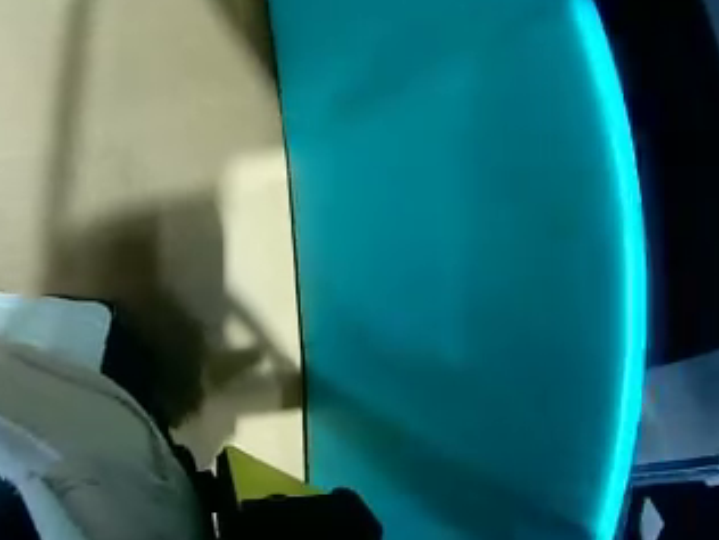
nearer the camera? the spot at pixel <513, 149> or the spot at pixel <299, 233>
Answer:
Pretty sure it's the spot at pixel <513, 149>.
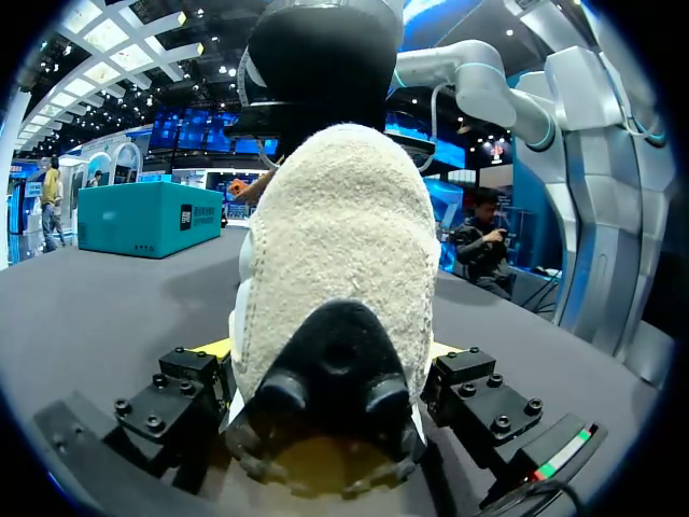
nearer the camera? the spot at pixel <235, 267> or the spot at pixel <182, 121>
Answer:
Pretty sure it's the spot at pixel <235, 267>.
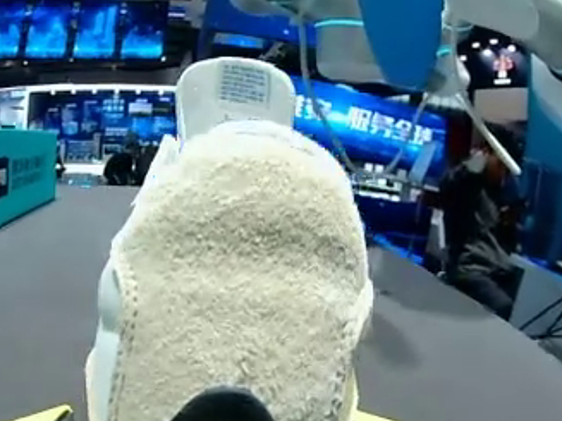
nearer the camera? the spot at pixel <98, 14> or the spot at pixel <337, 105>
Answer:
Pretty sure it's the spot at pixel <337, 105>.
